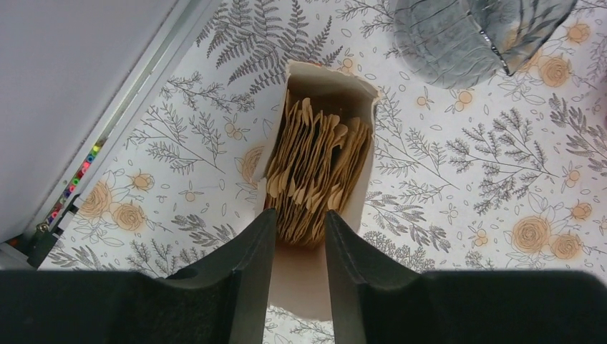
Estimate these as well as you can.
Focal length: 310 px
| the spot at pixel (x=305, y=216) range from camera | 19.8 cm |
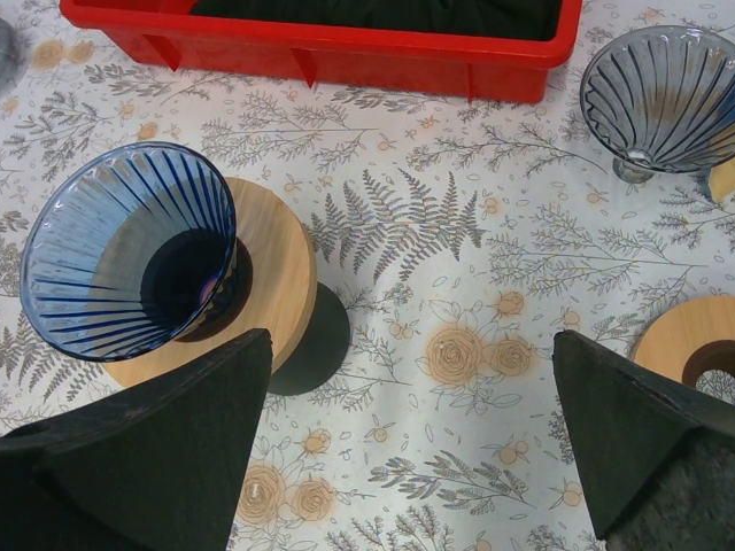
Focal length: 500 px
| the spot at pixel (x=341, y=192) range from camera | 42.2 cm |
